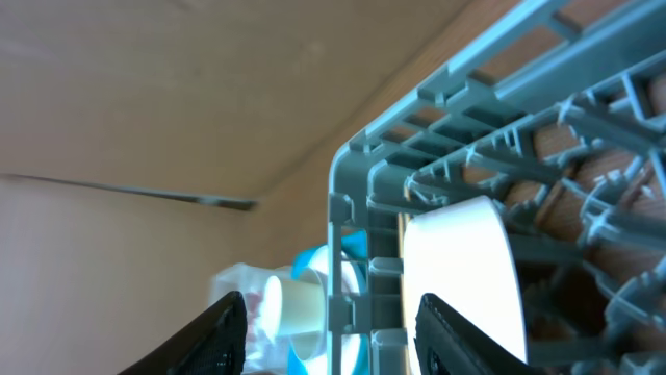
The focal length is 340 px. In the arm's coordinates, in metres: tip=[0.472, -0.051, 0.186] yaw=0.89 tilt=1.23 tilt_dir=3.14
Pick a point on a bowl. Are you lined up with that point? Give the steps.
Bowl: pixel (459, 272)
Going straight down, the gripper lands at: (635, 319)
Offset right in the picture ≈ -0.041 m
Offset up in the picture ≈ 0.023 m
Picture right, in the arm's axes = (cos(yaw), sin(yaw)) = (cos(0.89), sin(0.89)) = (0.629, 0.777)
Picture up, in the arm's axes = (-sin(yaw), cos(yaw)) = (-0.777, 0.629)
Move = offset right × picture right + offset up × picture up = -0.041 × (0.629, 0.777) + 0.023 × (-0.777, 0.629) = (-0.044, -0.017) m
Goal = tip + move = (0.472, -0.051) + (-0.044, -0.017) = (0.428, -0.068) m
Length of the move = √((-0.044)² + (-0.017)²) = 0.047 m
Lined up (within 0.02 m)? 0.047 ≥ 0.02, so no
